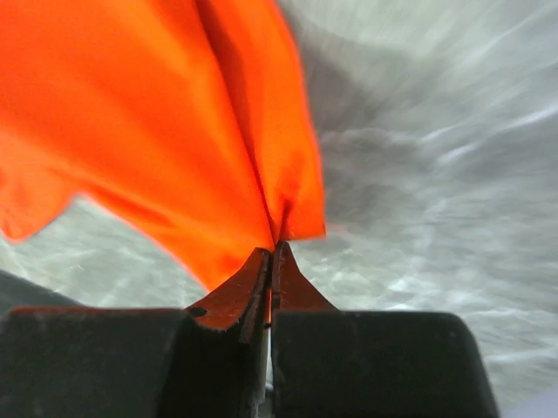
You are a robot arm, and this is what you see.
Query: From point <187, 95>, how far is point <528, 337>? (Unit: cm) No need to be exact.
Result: About 28 cm.
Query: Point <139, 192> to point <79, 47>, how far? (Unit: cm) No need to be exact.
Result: About 9 cm.
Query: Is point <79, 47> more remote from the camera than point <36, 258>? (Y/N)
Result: N.
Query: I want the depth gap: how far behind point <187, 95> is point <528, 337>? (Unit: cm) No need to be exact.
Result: About 5 cm.
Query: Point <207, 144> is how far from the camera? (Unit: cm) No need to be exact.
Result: About 20 cm.
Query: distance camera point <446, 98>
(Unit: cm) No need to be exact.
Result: About 16 cm.
